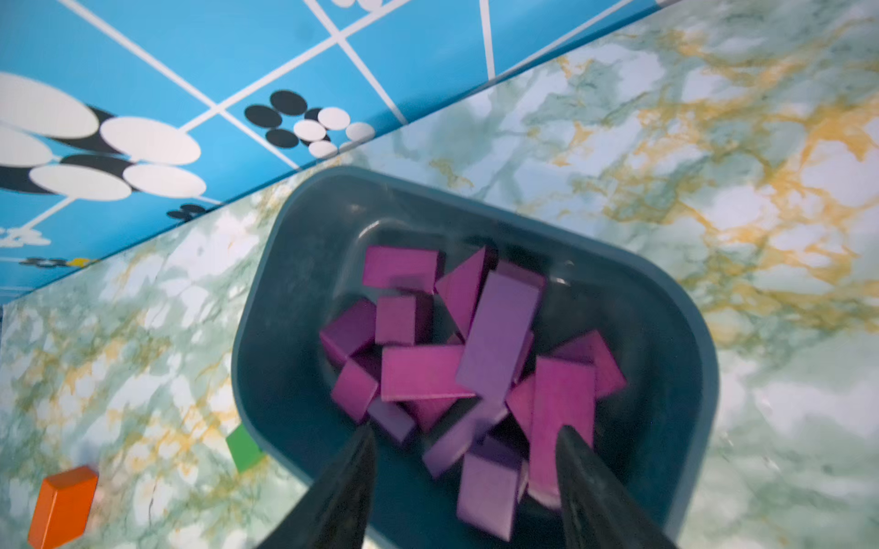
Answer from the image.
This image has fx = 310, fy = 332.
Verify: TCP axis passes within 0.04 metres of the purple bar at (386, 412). nope
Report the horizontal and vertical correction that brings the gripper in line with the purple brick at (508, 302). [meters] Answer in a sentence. Move the gripper 0.026 metres right and 0.000 metres up.
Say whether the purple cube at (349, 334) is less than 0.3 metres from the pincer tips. yep
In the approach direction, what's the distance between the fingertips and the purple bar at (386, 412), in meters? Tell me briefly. 0.073 metres from the fingertips.
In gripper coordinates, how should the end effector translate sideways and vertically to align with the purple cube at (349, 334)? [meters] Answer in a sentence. To center the purple cube at (349, 334) on the tool axis, the gripper moves 0.077 metres left and 0.048 metres down.
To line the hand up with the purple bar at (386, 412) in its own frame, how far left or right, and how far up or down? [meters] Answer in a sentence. Aligning the claw with the purple bar at (386, 412) in the gripper's frame takes 0.046 metres left and 0.075 metres down.
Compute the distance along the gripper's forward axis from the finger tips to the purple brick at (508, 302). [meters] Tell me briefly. About 0.076 metres along the axis.
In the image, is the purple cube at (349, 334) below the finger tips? Nope.
